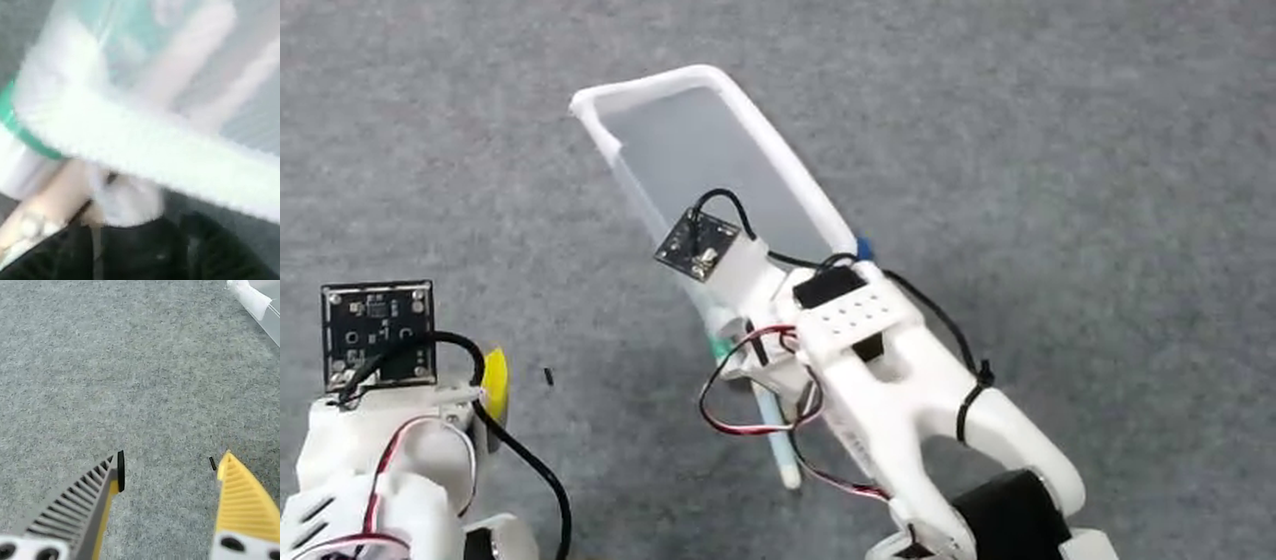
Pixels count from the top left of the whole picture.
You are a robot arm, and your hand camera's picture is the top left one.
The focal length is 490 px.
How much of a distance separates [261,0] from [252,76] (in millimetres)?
17

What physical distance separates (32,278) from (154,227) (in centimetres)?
3.1

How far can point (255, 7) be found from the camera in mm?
110

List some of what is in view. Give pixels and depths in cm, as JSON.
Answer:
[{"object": "wooden pencil", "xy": [32, 213], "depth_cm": 11.7}, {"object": "green-and-white tube", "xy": [10, 137], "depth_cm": 10.3}]

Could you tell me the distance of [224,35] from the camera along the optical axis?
112 mm

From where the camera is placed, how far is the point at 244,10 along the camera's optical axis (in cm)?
11.0

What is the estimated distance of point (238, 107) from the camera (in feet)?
0.381

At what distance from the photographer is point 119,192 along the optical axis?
11.4 cm

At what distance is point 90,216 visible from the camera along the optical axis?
12.4cm

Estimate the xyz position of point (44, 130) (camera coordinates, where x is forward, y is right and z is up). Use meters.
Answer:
(0.099, -0.019, 0.002)

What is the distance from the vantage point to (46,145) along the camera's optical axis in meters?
0.105

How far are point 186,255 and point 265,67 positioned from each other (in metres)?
0.047

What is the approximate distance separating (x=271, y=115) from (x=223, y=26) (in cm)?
2.4

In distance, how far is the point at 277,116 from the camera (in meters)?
0.118

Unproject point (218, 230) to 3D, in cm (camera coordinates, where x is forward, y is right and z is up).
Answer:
(11.7, 1.9, -2.2)
